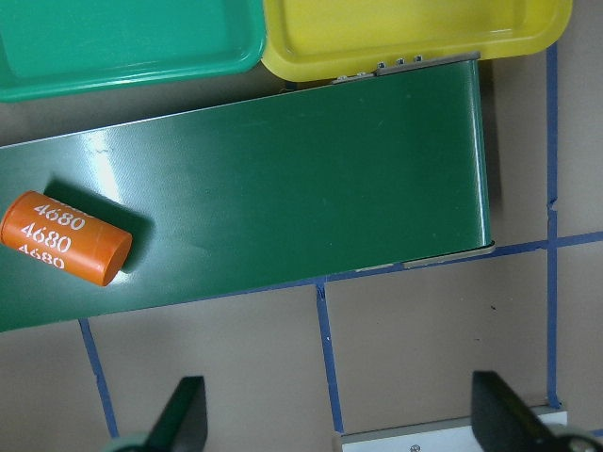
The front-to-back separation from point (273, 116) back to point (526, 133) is 0.077 m.
